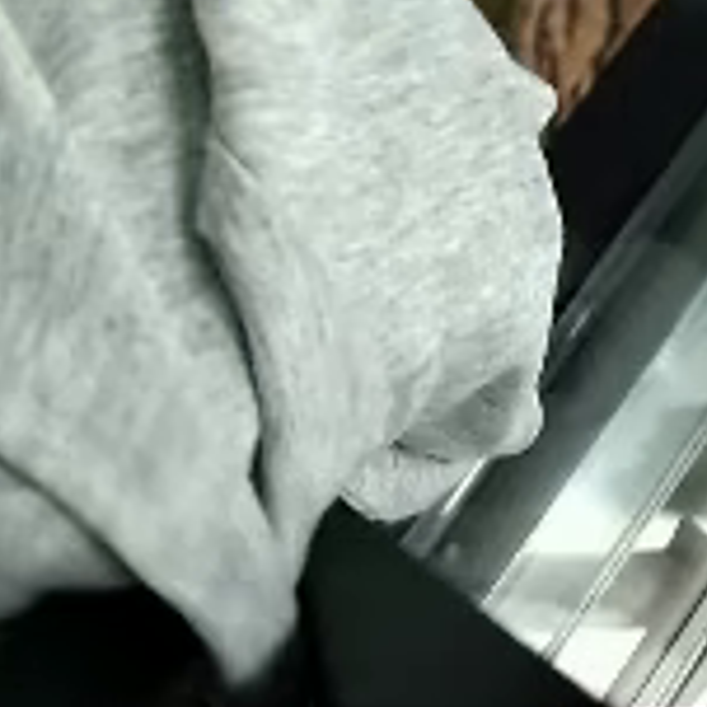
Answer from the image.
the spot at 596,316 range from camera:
14 inches
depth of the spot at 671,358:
14 inches
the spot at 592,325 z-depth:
14 inches
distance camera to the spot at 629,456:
14 inches
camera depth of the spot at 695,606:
16 inches
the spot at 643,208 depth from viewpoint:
15 inches
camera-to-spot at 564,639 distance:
15 inches
